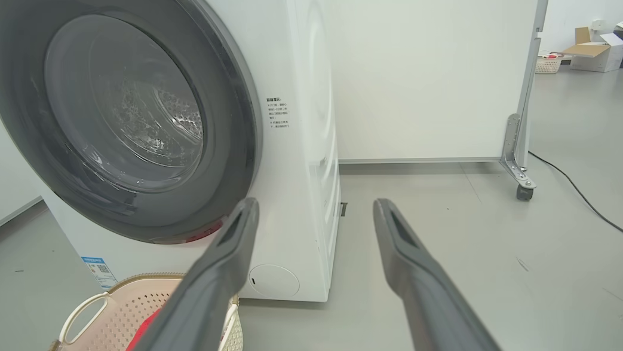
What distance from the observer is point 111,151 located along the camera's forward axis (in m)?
0.508

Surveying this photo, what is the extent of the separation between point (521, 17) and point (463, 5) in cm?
17.3

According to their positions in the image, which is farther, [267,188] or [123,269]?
[123,269]

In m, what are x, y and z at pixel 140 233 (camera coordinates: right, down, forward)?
(-0.293, 0.098, 0.488)

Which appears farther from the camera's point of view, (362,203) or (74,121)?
(362,203)

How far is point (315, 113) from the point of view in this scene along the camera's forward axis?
0.535m

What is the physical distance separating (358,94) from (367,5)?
0.279 metres

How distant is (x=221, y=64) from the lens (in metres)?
0.372

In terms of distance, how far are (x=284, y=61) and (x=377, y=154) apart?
82.9 centimetres

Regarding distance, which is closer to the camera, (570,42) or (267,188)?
(267,188)

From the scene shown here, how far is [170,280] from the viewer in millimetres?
598

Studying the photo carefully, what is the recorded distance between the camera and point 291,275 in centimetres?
60.9

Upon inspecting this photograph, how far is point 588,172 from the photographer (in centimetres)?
105.4

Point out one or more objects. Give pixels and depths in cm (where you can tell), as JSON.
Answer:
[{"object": "basket", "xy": [95, 336], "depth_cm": 53.1}, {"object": "black cable", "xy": [613, 225]}, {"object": "wheeled white partition", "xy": [519, 168], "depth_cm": 103.4}, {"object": "door", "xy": [232, 114], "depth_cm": 40.9}]

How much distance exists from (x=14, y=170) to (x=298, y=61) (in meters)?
1.398

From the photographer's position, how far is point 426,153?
114.0 centimetres

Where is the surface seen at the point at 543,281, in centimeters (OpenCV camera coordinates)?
(53.0, 24.3, 67.1)

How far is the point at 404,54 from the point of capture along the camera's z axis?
0.971m
